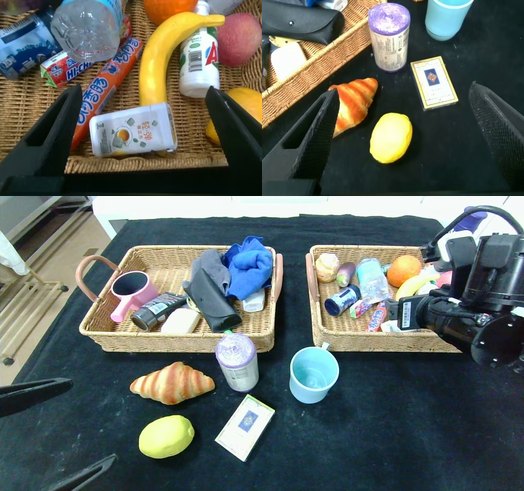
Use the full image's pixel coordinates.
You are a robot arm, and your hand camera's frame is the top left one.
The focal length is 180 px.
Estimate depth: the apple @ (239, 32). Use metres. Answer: roughly 0.24 m
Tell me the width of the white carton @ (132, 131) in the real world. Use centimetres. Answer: roughly 4 cm
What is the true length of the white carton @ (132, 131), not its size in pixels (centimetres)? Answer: roughly 8 cm
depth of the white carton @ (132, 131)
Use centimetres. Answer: roughly 16 cm
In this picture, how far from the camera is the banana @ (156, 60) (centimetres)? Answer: roughly 21 cm
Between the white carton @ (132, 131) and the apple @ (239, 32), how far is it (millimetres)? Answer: roughly 206 mm
